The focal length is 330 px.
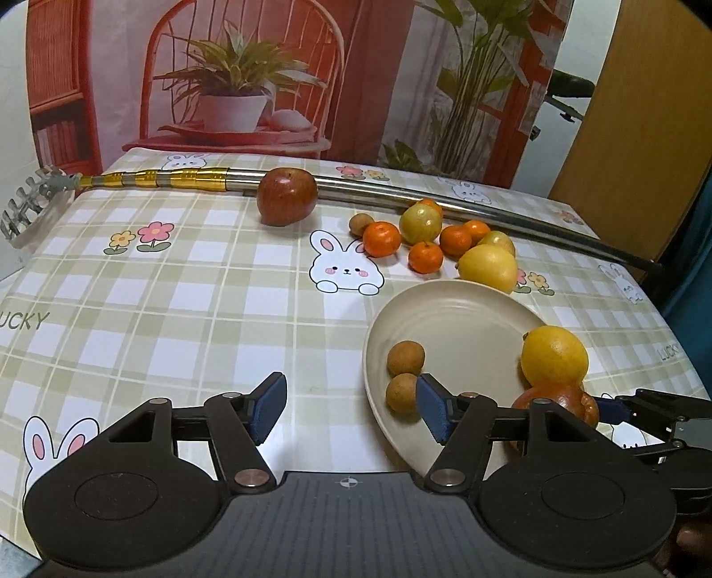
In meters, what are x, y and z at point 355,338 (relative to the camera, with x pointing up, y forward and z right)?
(-0.032, 0.280, 0.005)

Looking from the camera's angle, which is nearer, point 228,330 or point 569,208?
point 228,330

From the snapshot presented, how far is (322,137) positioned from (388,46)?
0.859 feet

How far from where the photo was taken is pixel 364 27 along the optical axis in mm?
516

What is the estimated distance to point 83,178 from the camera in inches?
14.65

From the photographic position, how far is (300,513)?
1.98 inches

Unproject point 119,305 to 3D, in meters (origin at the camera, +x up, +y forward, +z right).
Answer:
(-0.005, 0.252, -0.209)

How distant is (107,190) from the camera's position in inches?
15.11

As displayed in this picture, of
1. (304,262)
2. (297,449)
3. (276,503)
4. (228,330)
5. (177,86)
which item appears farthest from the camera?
(177,86)

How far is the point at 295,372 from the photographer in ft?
0.805

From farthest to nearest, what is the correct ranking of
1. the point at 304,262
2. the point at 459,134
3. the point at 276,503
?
the point at 459,134
the point at 304,262
the point at 276,503

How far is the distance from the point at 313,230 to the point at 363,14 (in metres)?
0.521

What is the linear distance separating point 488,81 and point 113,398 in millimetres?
894

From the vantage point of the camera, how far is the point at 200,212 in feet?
1.215

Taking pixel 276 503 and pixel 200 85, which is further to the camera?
pixel 200 85

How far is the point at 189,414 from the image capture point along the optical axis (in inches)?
3.40

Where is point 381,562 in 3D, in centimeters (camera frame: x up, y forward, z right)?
(-4.0, 3.9, 0.5)

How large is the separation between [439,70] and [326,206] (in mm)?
493

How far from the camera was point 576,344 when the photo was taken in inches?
9.09

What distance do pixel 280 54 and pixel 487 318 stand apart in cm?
63.4

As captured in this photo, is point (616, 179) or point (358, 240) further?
point (616, 179)

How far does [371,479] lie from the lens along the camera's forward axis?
0.061 metres

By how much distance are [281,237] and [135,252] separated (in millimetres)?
167
